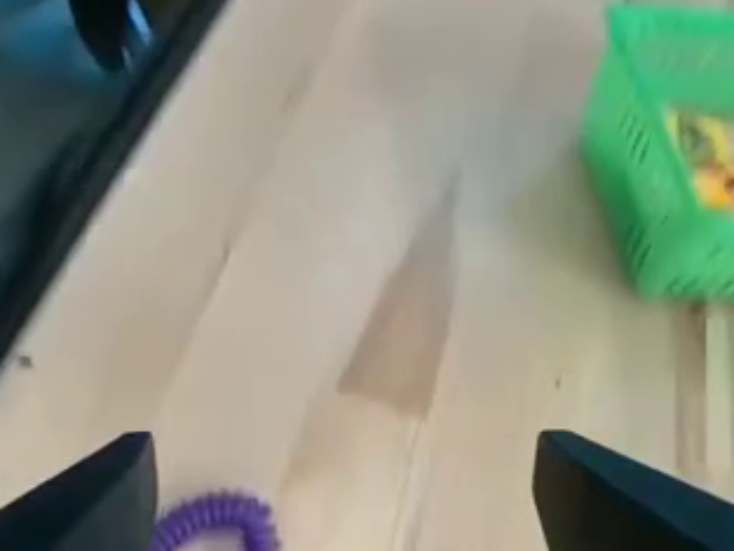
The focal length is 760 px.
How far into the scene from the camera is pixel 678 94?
33.8cm

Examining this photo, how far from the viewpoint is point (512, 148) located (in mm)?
338

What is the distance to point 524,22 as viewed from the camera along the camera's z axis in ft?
1.302

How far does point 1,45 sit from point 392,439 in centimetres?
146.3

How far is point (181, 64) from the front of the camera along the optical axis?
1.081 ft

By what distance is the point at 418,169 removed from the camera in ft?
1.045

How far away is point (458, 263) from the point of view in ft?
0.958

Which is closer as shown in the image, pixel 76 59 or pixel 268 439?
pixel 268 439

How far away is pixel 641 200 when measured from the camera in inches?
11.50

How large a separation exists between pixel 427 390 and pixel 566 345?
0.188 feet

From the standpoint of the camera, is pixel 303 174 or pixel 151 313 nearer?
pixel 151 313

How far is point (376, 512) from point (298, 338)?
0.064m

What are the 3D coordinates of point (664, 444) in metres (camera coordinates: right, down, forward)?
(0.100, 0.057, 0.262)

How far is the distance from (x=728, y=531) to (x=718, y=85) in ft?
0.998

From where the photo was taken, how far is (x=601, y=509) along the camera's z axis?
89mm

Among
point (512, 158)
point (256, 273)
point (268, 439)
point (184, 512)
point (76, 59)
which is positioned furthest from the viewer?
point (76, 59)

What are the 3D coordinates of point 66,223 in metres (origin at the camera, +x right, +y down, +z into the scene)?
(-0.109, -0.019, 0.265)

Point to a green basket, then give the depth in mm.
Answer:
(646, 205), 288 mm
